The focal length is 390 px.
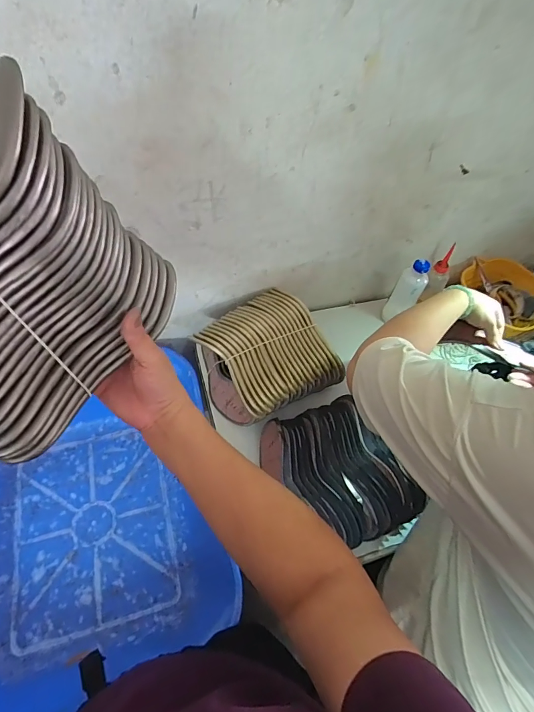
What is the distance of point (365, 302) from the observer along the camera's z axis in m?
0.991

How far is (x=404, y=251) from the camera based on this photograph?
2.888ft

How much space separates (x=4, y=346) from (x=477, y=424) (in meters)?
0.406

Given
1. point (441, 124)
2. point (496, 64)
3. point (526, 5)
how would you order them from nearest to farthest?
point (526, 5) → point (496, 64) → point (441, 124)

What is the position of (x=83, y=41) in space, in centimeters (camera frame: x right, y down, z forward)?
(-20.4, -35.0, 43.4)

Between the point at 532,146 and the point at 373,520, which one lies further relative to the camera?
the point at 532,146

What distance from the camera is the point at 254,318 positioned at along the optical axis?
753 mm

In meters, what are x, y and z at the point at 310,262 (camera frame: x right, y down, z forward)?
(0.090, -0.194, 0.809)

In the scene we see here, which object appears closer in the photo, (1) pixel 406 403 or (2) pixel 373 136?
(1) pixel 406 403

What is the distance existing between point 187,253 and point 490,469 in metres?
0.567

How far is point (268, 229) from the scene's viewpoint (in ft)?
2.320

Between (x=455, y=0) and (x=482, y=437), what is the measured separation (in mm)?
549

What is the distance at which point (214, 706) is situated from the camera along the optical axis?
0.244 metres

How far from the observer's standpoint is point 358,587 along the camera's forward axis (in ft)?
1.099

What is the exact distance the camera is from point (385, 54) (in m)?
0.526

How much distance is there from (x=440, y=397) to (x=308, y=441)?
31.3 centimetres

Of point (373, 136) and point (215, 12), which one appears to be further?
point (373, 136)

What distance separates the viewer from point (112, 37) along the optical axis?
43.8cm

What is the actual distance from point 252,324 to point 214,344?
8.5 cm

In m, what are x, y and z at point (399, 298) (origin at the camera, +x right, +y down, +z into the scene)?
(0.297, -0.130, 0.872)

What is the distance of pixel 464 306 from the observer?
63.6cm

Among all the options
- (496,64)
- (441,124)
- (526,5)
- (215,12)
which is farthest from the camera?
(441,124)

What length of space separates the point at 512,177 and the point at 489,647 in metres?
0.822
